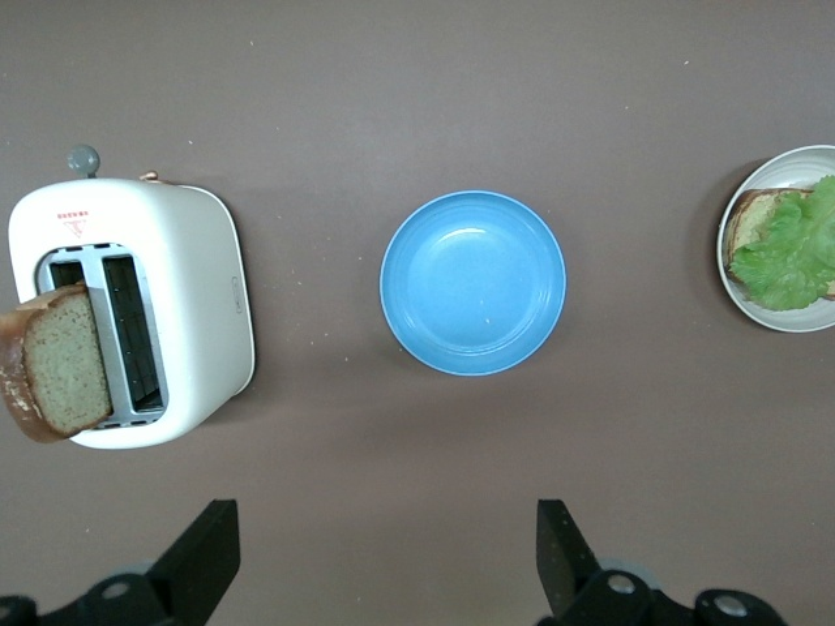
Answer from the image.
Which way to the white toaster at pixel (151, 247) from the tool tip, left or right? left
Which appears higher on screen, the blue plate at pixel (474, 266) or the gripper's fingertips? the blue plate at pixel (474, 266)
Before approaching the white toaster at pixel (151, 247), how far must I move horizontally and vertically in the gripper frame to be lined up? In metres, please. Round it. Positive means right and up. [-0.20, 0.10]
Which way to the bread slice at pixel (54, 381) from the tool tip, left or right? left
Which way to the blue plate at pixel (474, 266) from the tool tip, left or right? right
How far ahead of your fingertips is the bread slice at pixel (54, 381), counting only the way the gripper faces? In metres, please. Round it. 0.20
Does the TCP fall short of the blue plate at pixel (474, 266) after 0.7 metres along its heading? no
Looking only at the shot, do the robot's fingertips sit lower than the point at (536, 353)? yes
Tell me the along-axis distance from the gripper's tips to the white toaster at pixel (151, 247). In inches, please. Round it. 9
